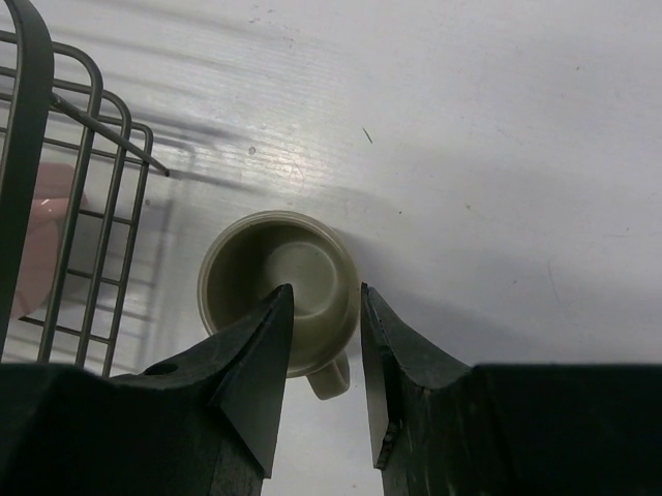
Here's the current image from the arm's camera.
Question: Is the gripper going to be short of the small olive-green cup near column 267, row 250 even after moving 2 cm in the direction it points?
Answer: yes

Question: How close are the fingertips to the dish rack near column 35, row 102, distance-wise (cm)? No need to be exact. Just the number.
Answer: 10

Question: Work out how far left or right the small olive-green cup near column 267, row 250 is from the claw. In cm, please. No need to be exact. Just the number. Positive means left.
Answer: 3

